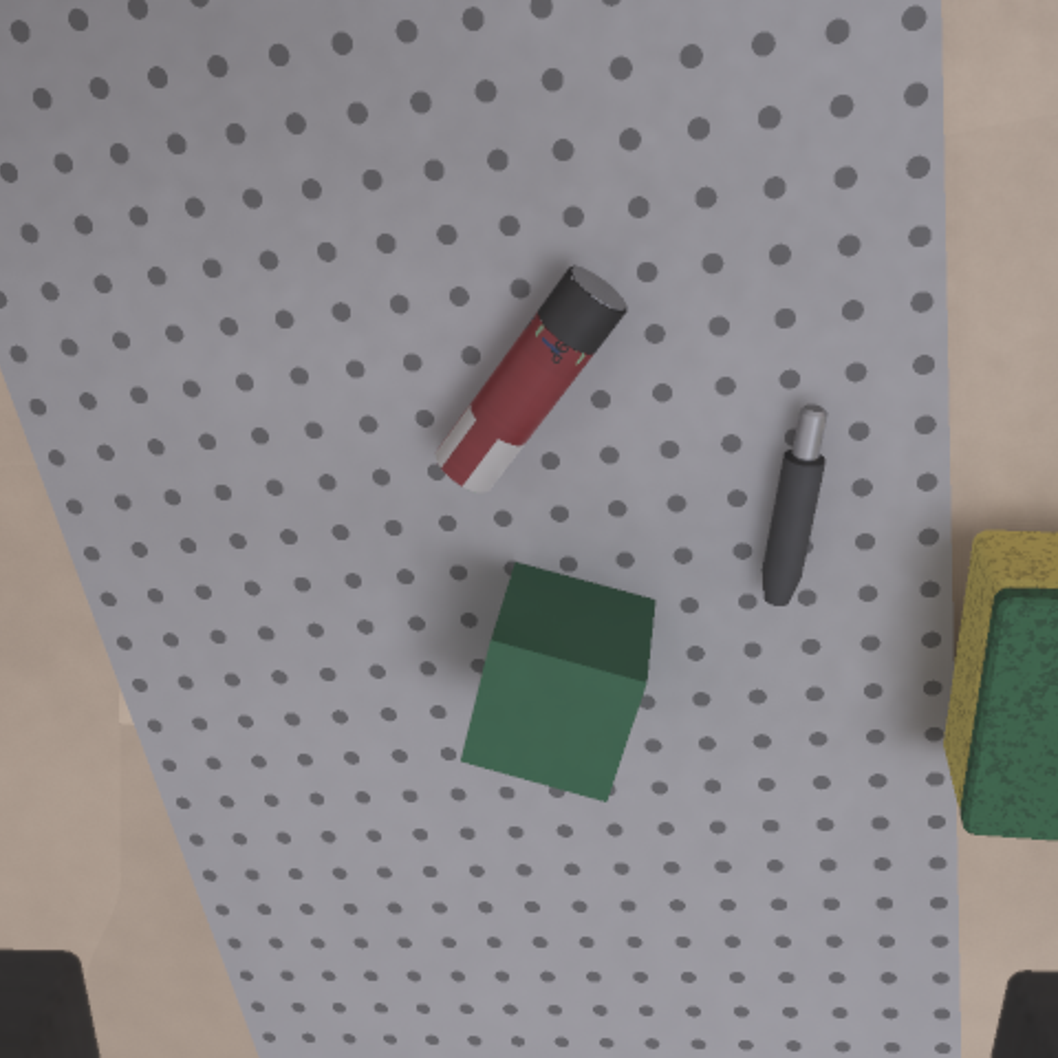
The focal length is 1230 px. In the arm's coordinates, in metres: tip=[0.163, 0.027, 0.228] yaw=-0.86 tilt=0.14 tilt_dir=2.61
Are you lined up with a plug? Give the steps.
Plug: at (794, 508)
Where the gripper would land: (643, 396)
Offset right in the picture ≈ 0.032 m
Offset up in the picture ≈ -0.020 m
Picture right, in the arm's axes = (cos(yaw), sin(yaw)) = (cos(-0.86), sin(-0.86)) = (0.652, -0.758)
Picture up, in the arm's axes = (-sin(yaw), cos(yaw)) = (0.758, 0.652)
Move = offset right × picture right + offset up × picture up = 0.032 × (0.652, -0.758) + (-0.020) × (0.758, 0.652) = (0.006, -0.037) m
Goal = tip + move = (0.163, 0.027) + (0.006, -0.037) = (0.169, -0.010) m
Length of the move = √(0.006² + (-0.037)²) = 0.037 m
Lined up (within 0.02 m)? 0.037 ≥ 0.02, so no
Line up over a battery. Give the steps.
Battery: at (530, 380)
Where the gripper would land: (643, 396)
Offset right in the picture ≈ -0.023 m
Offset up in the picture ≈ 0.008 m
Picture right, in the arm's axes = (cos(yaw), sin(yaw)) = (cos(-0.86), sin(-0.86)) = (0.652, -0.758)
Picture up, in the arm's axes = (-sin(yaw), cos(yaw)) = (0.758, 0.652)
Move = offset right × picture right + offset up × picture up = -0.023 × (0.652, -0.758) + 0.008 × (0.758, 0.652) = (-0.009, 0.023) m
Goal = tip + move = (0.163, 0.027) + (-0.009, 0.023) = (0.154, 0.050) m
Length of the move = √((-0.009)² + 0.023²) = 0.025 m
Lined up before the move (within 0.02 m)? 0.025 ≥ 0.02, so no
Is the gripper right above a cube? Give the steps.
Cube: at (560, 682)
Where the gripper would land: (643, 396)
Offset right in the picture ≈ -0.013 m
Offset up in the picture ≈ -0.051 m
Picture right, in the arm's axes = (cos(yaw), sin(yaw)) = (cos(-0.86), sin(-0.86)) = (0.652, -0.758)
Picture up, in the arm's axes = (-sin(yaw), cos(yaw)) = (0.758, 0.652)
Move = offset right × picture right + offset up × picture up = -0.013 × (0.652, -0.758) + (-0.051) × (0.758, 0.652) = (-0.047, -0.023) m
Goal = tip + move = (0.163, 0.027) + (-0.047, -0.023) = (0.116, 0.004) m
Length of the move = √((-0.047)² + (-0.023)²) = 0.052 m
Lined up (within 0.02 m)? 0.052 ≥ 0.02, so no
